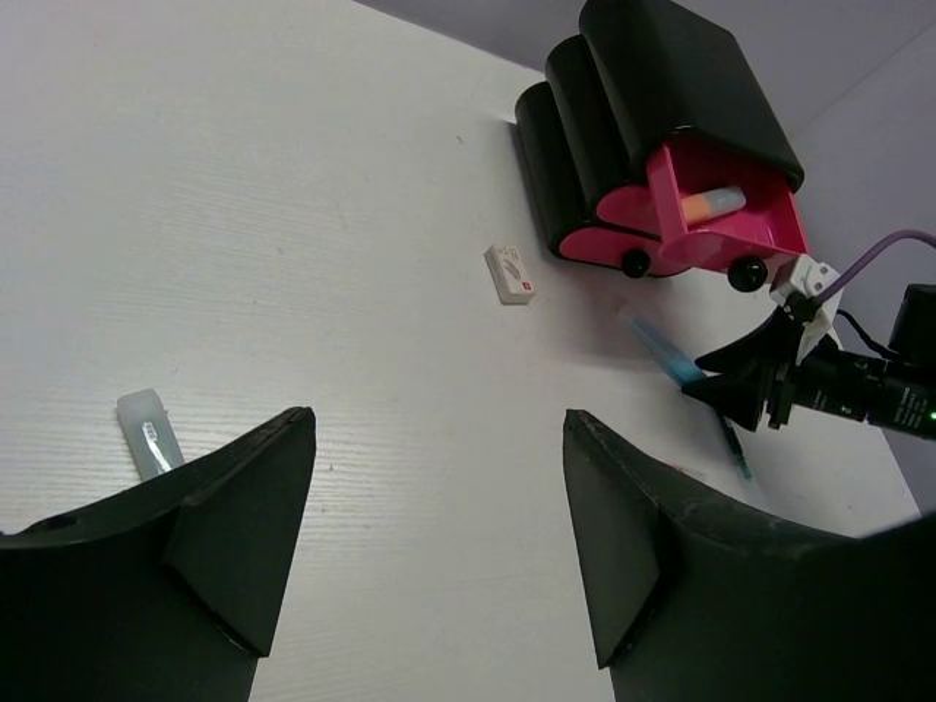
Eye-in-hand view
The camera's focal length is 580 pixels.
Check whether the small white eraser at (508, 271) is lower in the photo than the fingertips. No.
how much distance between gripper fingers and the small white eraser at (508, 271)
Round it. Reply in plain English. The distance separating the small white eraser at (508, 271) from the fingertips is 39 cm.
